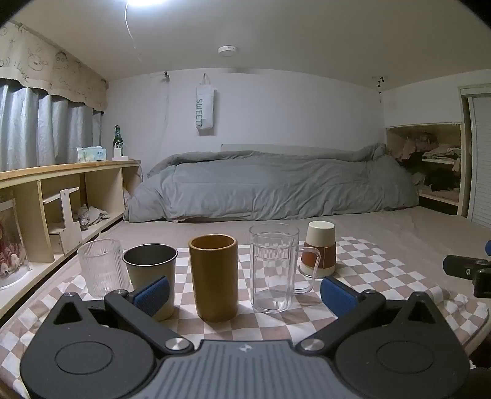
### From the image, estimate how long the tall brown cup at x=214, y=252 really is. Answer in millimetres. Spell it out.
One hundred thirty-six millimetres

### Does the tall brown cup at x=214, y=252 fit in 31 millimetres of space side to side?
No

### The grey metal cup at x=154, y=255 and the tall brown cup at x=214, y=252: which of them is farther from the lens?
The grey metal cup

### Tell me the distance between the camera and the checkered cloth. Answer in millimetres. Spell it out.
Four hundred seventy-eight millimetres

